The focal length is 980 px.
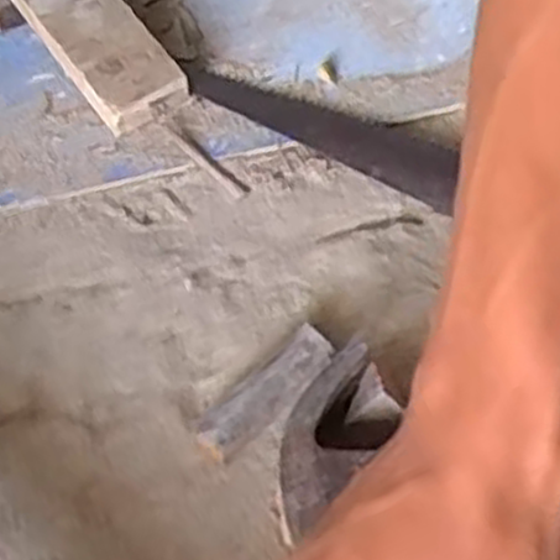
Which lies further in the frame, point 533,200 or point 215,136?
point 215,136

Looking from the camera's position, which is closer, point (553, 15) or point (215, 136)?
point (553, 15)

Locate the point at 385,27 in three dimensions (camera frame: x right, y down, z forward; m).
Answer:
(0.066, -0.158, 0.605)

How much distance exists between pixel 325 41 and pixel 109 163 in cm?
15.6

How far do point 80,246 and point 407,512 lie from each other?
298mm

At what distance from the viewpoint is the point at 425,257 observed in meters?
0.516

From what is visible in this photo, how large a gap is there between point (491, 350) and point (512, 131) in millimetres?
65

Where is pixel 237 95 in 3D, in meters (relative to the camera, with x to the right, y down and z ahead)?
(-0.025, -0.108, 0.570)

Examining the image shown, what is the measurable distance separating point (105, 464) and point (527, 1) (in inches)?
11.24

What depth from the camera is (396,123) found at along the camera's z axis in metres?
0.565

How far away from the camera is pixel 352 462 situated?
422 millimetres

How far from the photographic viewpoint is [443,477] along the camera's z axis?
0.286 meters

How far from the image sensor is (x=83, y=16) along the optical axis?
56.8 centimetres

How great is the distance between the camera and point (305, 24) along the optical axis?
2.001ft

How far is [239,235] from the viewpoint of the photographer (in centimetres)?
53.2

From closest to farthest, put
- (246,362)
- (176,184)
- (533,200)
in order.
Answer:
(533,200) → (246,362) → (176,184)

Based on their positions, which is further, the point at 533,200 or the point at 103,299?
the point at 103,299

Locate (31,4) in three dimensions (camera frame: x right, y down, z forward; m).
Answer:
(-0.148, -0.164, 0.572)

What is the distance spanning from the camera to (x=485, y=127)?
299mm

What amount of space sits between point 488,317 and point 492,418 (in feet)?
0.094

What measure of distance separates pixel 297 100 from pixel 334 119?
0.087ft

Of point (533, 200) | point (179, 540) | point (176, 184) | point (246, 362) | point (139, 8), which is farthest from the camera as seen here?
point (139, 8)

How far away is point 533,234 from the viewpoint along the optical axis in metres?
0.281
